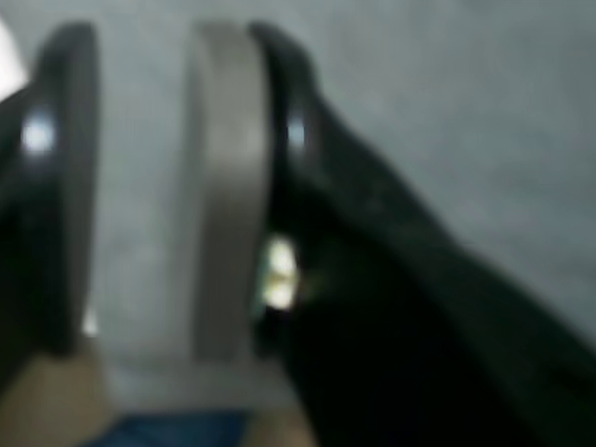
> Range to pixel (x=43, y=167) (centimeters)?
about 9 cm
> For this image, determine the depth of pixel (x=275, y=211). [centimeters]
about 9 cm
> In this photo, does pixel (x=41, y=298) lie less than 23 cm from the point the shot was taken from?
yes
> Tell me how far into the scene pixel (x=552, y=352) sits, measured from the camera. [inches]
about 3 in
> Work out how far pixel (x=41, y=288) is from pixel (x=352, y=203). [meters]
about 0.04 m
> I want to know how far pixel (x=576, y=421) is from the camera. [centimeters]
about 6 cm
